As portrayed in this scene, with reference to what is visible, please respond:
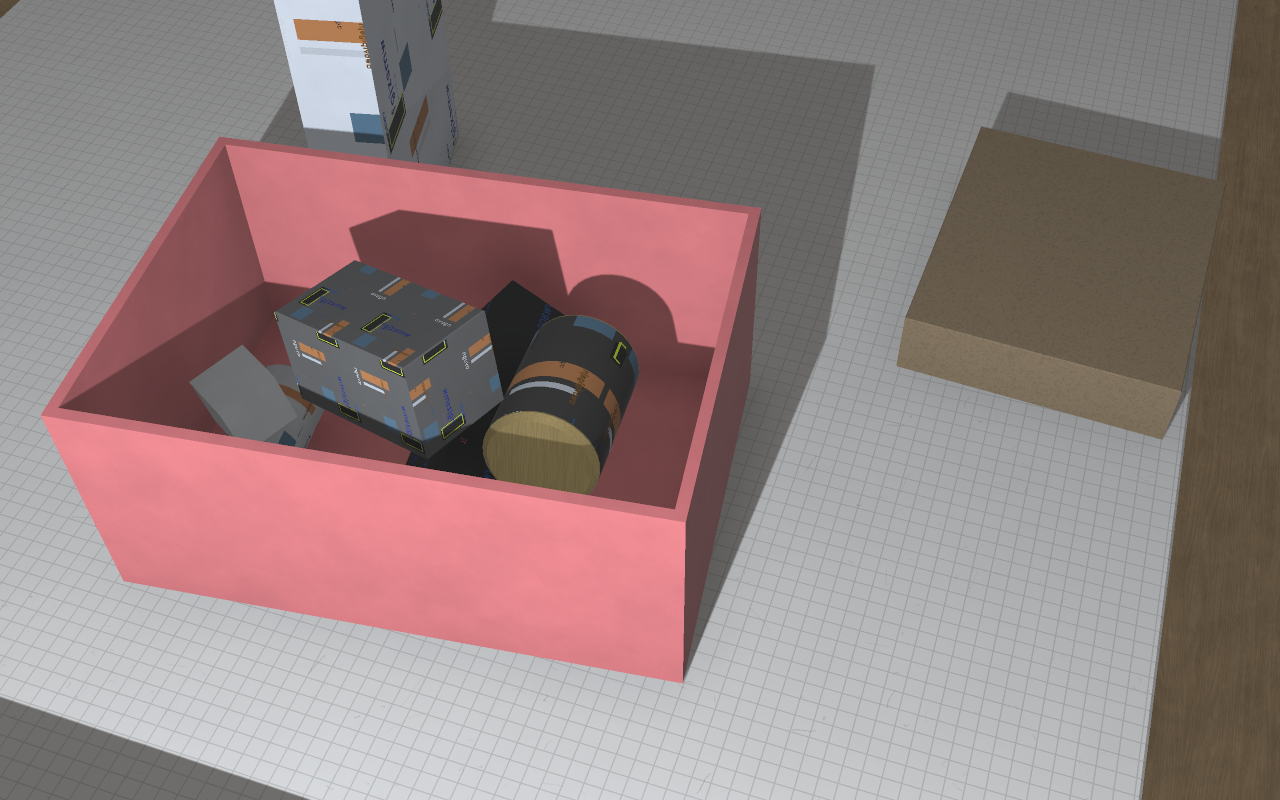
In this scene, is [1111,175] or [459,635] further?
[1111,175]

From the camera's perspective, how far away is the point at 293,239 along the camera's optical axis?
105.1cm

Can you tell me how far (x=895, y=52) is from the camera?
133.9 centimetres

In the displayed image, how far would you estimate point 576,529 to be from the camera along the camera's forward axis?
803mm

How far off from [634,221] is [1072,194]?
38.0 cm

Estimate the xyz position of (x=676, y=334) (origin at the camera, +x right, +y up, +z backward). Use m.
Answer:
(0.026, 0.047, -1.040)

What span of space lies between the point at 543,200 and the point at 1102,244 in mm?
431

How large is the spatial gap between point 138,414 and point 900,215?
2.034ft

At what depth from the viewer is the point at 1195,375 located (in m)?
2.336

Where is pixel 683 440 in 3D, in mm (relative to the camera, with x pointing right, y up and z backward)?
(31, -29, -1031)

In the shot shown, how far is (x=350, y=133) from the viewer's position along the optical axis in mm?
1032

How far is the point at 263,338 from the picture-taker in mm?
1103

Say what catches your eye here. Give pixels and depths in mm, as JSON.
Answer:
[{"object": "box", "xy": [1066, 281], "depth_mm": 1063}, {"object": "block", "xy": [243, 397], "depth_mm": 933}]

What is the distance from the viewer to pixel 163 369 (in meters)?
0.956

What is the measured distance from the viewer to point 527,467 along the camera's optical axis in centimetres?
87.4

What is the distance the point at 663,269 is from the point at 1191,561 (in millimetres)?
1393

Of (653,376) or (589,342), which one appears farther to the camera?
(653,376)

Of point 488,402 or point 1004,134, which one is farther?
point 1004,134
